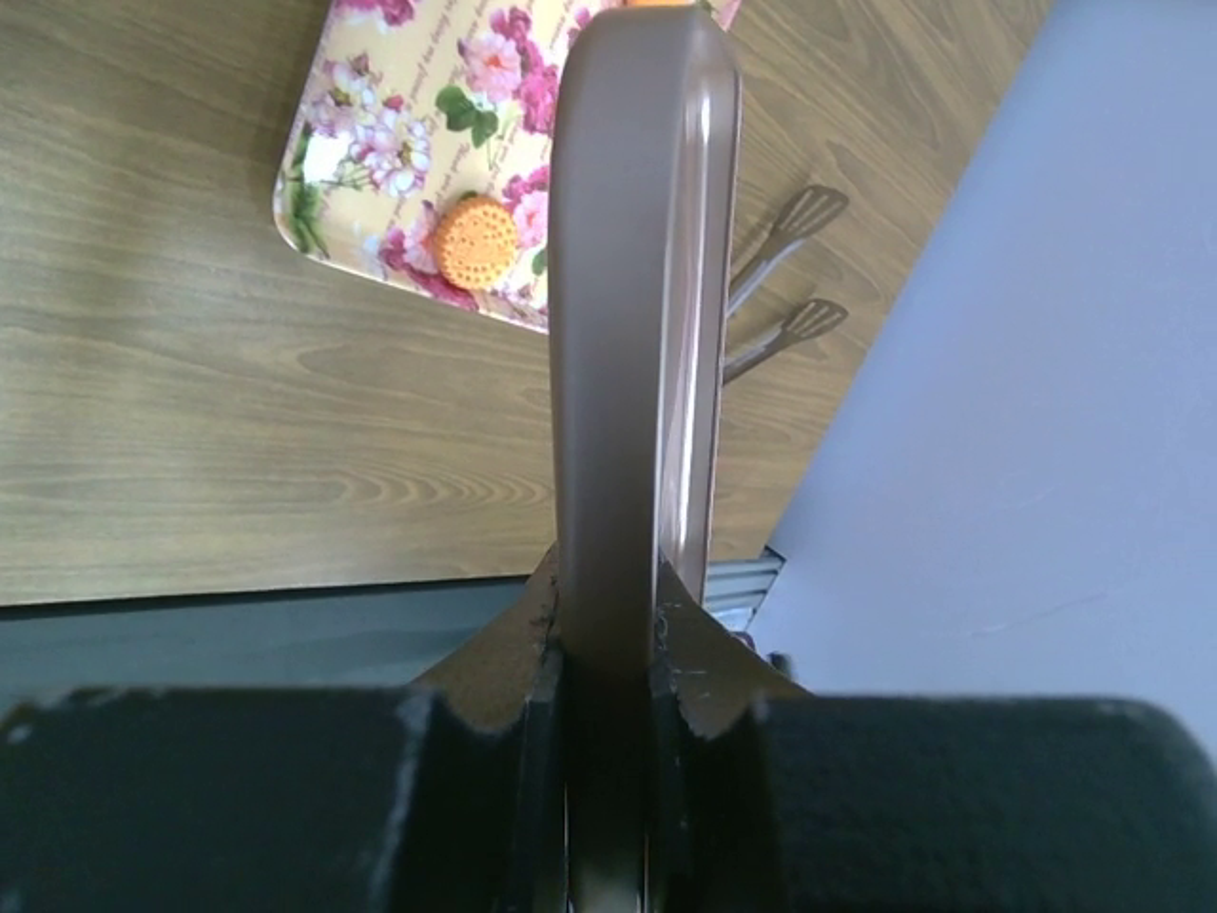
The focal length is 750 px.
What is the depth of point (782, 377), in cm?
71.5
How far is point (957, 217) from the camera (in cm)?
81.5
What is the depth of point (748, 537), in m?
0.842
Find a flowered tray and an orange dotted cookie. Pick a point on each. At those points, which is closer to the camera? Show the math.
Flowered tray: pixel (428, 99), depth ≈ 34.7 cm
Orange dotted cookie: pixel (476, 242), depth ≈ 39.0 cm
Compare the depths: 34.7 < 39.0
Closer to the camera: flowered tray
